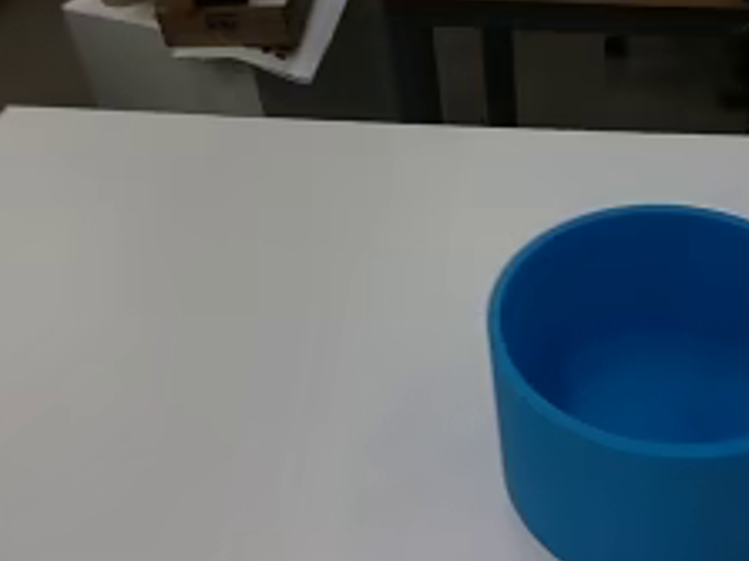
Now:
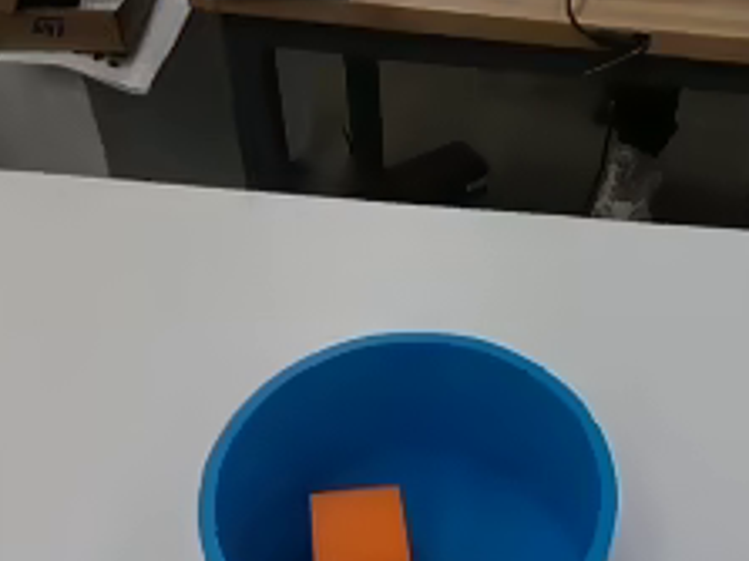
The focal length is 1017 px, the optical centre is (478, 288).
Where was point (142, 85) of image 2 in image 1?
[307, 75]
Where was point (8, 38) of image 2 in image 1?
[186, 35]
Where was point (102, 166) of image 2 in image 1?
hidden
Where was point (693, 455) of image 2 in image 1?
out of view
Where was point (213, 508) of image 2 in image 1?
[504, 332]
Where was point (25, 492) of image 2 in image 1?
[308, 360]
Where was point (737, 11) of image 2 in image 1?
out of view
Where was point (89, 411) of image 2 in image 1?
[349, 299]
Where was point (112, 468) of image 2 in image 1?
[377, 342]
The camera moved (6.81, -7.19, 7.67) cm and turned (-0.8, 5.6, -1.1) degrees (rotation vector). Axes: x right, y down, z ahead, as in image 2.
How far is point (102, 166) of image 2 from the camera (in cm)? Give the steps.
Match in image 1: hidden, so can't triangulate
Estimated depth ≈ 160.2 cm
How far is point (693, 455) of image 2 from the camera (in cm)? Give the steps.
Match in image 1: out of view, so can't triangulate
Estimated depth ≈ 54.4 cm
